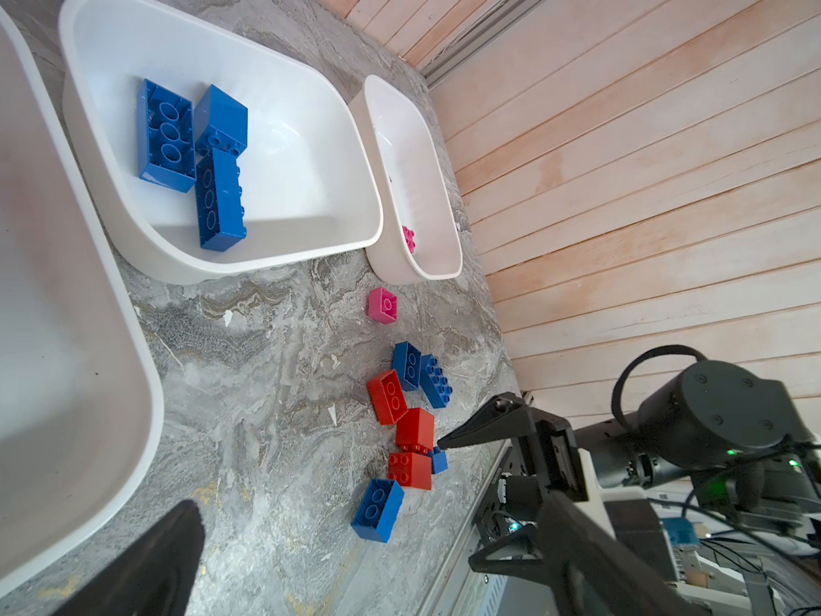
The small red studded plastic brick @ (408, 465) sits 29.2 cm from the gripper's fingertips.
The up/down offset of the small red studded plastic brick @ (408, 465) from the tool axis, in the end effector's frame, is 20.7 cm down.
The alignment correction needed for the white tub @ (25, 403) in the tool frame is 17.2 cm left and 2.7 cm down.
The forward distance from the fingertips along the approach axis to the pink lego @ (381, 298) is 30.7 cm.
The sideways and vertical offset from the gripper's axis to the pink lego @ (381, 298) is 1.9 cm right and 7.4 cm down.
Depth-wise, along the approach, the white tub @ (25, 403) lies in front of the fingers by 7.9 cm.
